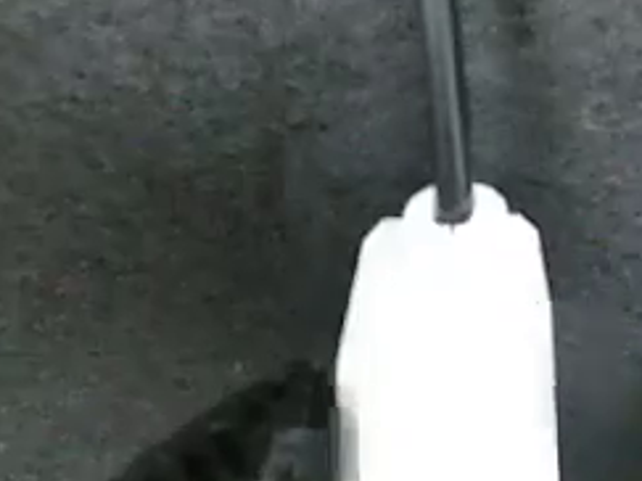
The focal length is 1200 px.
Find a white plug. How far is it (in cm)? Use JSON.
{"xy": [450, 442], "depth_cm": 12.1}
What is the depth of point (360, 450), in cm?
12.2
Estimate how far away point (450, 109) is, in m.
0.121
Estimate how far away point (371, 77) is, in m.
0.124
